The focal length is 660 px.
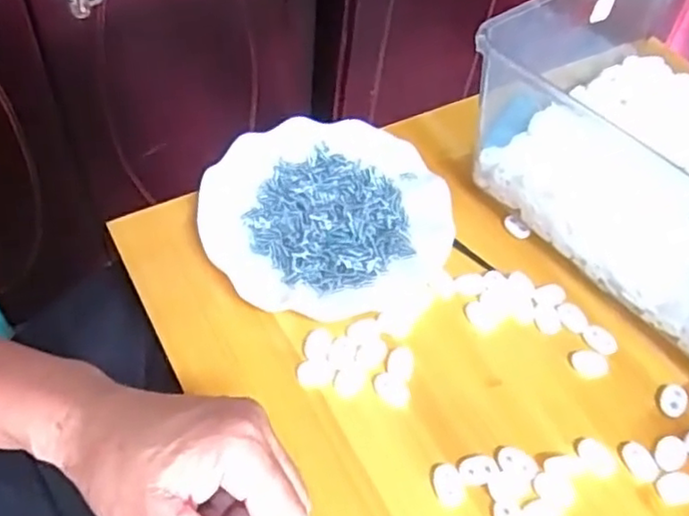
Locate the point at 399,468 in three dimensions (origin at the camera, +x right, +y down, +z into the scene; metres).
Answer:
(0.033, 0.125, 0.404)

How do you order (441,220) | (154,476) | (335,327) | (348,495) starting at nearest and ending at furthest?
1. (154,476)
2. (348,495)
3. (335,327)
4. (441,220)

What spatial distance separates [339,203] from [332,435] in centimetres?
17.6

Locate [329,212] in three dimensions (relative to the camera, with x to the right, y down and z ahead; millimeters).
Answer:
(-12, -34, 500)

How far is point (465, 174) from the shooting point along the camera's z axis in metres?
0.553

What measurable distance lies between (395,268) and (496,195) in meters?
0.108

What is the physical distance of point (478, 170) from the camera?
51.8 centimetres

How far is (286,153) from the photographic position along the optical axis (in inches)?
20.70

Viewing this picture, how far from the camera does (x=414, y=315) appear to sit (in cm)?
46.1

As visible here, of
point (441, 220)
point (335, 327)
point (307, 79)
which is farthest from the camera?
point (307, 79)

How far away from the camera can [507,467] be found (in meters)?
0.405

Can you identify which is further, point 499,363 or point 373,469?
point 499,363

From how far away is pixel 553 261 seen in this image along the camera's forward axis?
506 millimetres

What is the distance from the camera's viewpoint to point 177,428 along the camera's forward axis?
0.304 metres

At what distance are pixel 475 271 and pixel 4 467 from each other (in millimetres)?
344

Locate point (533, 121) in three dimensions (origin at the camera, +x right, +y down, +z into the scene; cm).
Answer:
(15.6, -11.3, 54.5)

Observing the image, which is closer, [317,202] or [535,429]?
[535,429]

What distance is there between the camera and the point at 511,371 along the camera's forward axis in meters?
0.448

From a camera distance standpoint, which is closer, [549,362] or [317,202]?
[549,362]

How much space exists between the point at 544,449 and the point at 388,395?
100mm

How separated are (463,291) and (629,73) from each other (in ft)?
0.925

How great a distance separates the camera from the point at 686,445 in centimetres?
42.5

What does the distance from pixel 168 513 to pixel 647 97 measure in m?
0.519
